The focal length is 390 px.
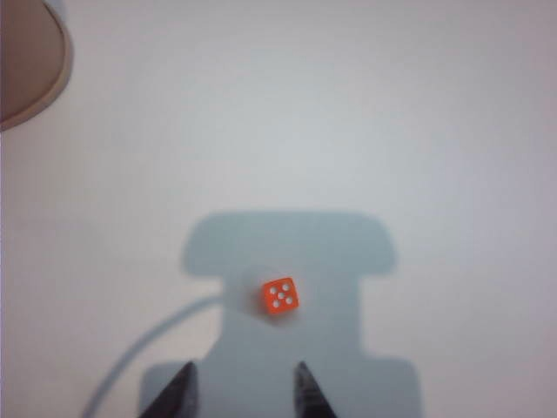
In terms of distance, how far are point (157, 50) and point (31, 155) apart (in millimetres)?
70

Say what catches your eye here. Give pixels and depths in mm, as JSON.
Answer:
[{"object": "orange die", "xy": [280, 297], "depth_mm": 147}]

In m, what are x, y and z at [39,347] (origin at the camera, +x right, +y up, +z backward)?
(-0.091, -0.052, -0.148)

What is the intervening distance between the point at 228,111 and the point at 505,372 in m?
0.16

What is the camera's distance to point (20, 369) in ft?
0.48

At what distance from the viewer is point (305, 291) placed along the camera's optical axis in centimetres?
16.0

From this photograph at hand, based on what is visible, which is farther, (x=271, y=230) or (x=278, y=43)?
(x=278, y=43)

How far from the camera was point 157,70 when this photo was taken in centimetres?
17.9

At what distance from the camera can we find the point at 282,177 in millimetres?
170

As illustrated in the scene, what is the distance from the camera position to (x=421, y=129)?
7.09 inches

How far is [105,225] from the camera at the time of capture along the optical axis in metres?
0.16

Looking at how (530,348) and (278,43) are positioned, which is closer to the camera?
(530,348)

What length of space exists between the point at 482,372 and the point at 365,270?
0.06m

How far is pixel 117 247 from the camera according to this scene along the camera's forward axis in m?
0.16

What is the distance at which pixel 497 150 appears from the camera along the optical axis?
7.08 inches

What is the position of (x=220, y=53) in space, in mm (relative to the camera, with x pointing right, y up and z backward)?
(-29, 71, -183)

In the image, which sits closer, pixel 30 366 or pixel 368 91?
pixel 30 366

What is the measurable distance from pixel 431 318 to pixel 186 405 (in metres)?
0.11
